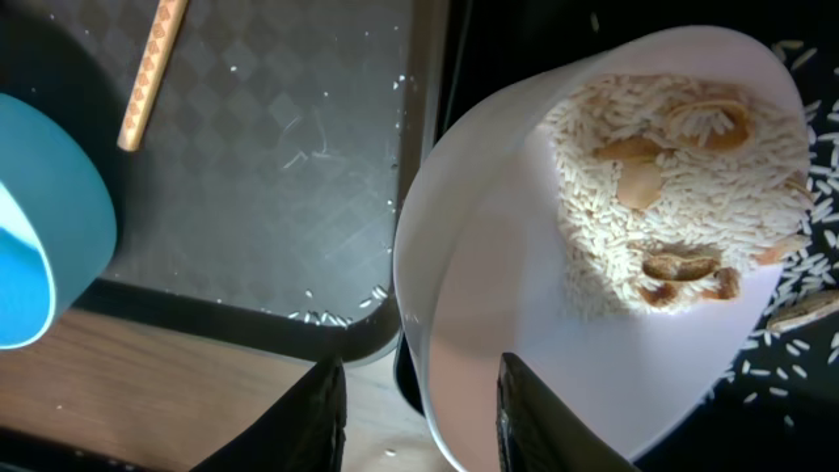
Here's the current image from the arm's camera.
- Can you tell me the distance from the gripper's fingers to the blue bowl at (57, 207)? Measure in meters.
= 0.167
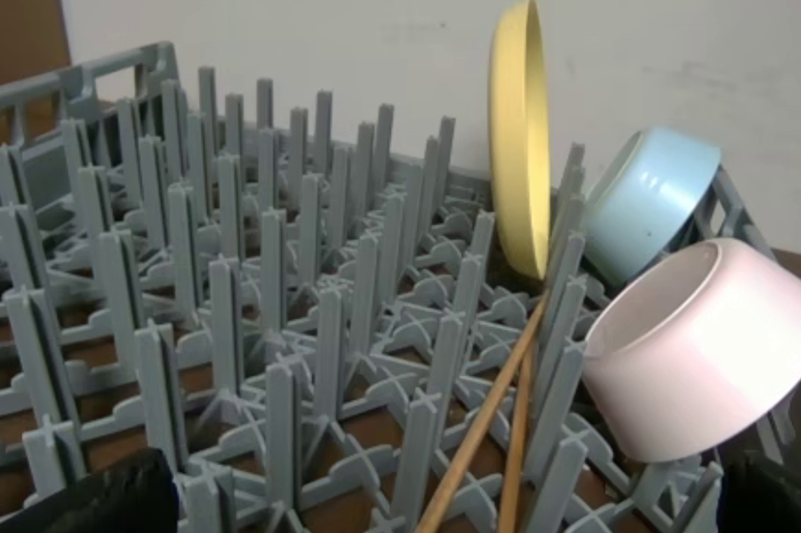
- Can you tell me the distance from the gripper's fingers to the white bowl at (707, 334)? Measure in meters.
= 0.183
